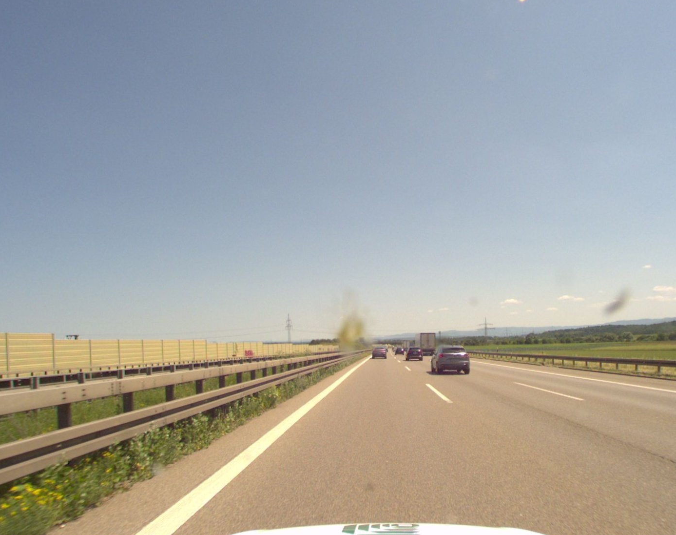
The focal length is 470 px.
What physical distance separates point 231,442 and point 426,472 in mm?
3505

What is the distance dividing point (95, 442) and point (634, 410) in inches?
417

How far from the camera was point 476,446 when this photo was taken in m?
6.65

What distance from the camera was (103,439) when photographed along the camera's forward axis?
529 centimetres

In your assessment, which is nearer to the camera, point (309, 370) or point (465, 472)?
point (465, 472)

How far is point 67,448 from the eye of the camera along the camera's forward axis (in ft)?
15.6

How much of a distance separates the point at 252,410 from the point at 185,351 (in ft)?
201

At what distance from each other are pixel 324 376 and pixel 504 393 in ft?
37.5

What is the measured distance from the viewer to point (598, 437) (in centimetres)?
708

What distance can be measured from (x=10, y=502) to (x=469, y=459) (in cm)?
498

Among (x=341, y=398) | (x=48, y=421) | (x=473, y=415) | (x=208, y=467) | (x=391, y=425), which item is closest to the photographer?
(x=208, y=467)

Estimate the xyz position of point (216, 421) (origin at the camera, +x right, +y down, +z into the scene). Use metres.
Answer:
(-2.34, 2.98, 9.09)

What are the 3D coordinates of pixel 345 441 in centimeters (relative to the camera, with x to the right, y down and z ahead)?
(13, 277, 735)

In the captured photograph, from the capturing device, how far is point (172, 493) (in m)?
4.84

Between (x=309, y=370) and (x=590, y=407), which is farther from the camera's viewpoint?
(x=309, y=370)

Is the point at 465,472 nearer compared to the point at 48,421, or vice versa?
the point at 465,472

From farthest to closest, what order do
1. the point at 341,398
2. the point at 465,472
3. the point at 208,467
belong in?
the point at 341,398
the point at 208,467
the point at 465,472

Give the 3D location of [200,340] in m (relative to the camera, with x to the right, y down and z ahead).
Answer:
(-20.88, 11.38, 73.53)

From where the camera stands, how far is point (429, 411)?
34.8 ft

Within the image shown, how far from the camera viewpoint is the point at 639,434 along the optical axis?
23.7 ft

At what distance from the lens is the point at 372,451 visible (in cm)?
652

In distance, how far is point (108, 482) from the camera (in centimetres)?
481

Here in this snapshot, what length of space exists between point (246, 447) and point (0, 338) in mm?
37409
